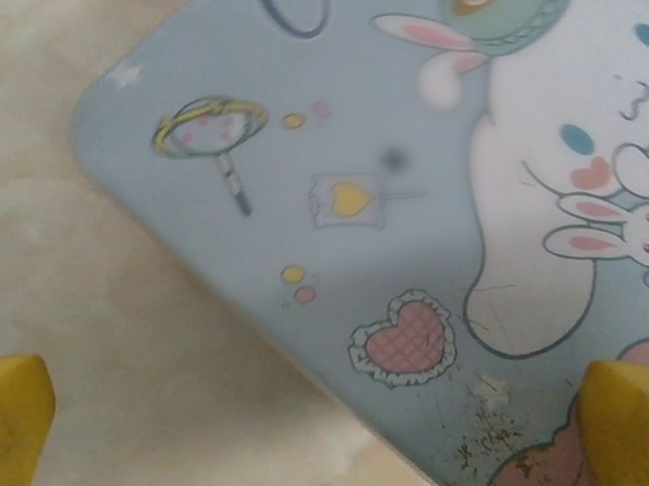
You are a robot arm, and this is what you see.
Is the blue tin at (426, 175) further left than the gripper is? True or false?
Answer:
false
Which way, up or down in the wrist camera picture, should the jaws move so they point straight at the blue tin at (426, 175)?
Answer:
In my own camera frame, to point at the blue tin at (426, 175) I have to go up.
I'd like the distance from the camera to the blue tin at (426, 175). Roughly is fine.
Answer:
Judging by eye, the blue tin at (426, 175) is 10cm from the camera.
